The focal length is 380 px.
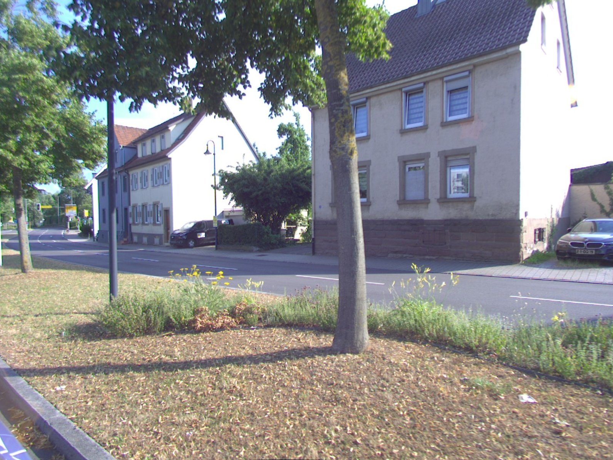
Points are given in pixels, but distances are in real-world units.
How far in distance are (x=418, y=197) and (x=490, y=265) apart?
3753 mm

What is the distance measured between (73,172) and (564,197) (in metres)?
21.1

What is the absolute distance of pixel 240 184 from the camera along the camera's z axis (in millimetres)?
23231

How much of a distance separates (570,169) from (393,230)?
35.8 ft

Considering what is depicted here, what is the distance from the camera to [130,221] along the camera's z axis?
35369mm

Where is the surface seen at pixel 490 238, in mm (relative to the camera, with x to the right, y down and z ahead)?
(6443, 284, 13690)

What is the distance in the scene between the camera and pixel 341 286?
9.66 m

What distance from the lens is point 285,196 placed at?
2409 centimetres

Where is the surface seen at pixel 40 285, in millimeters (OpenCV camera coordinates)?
(-6899, 1405, 9612)

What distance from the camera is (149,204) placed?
105 ft

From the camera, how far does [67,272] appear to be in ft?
39.8

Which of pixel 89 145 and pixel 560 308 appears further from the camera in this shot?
pixel 89 145

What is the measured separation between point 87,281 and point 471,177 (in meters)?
13.0

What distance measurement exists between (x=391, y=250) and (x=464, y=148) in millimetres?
4789

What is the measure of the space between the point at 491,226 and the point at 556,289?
182 inches

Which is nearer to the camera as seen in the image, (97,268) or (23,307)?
(23,307)

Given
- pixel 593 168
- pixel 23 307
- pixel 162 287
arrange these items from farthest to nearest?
1. pixel 593 168
2. pixel 162 287
3. pixel 23 307

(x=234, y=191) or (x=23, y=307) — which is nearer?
(x=23, y=307)

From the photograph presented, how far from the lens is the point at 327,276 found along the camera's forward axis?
11857 millimetres

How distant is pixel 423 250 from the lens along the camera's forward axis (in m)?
15.3

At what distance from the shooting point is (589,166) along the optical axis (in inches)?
1628

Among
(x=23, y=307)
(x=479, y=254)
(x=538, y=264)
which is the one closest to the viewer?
(x=23, y=307)

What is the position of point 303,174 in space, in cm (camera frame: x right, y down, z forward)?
(-22, -344, 2455)
